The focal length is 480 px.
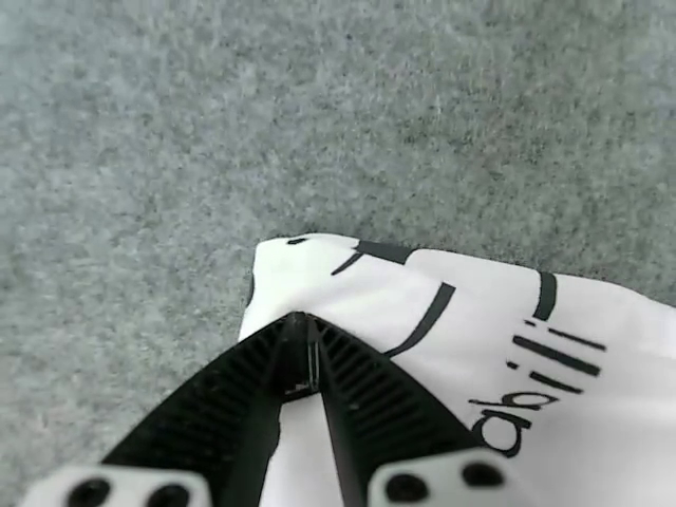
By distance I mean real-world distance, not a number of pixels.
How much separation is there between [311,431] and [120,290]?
0.211ft

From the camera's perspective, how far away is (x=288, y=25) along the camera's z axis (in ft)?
0.421

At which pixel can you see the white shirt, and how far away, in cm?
[506,348], 13.0 cm

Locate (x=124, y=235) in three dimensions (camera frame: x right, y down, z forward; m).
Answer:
(-0.055, -0.004, 0.131)

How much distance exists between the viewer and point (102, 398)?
0.136 metres

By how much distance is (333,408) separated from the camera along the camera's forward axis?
0.100 metres

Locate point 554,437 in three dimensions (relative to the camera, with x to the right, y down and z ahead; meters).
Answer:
(0.062, 0.051, 0.130)

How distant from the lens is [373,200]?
0.442 ft

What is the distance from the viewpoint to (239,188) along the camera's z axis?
13.2 centimetres

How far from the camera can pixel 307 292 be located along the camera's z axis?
128 mm

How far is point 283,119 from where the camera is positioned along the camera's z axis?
0.429ft

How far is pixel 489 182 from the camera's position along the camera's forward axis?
0.449 ft

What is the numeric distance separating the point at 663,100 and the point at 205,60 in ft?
0.425

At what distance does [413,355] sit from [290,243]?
0.147 feet

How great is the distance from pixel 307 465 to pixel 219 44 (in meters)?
0.114
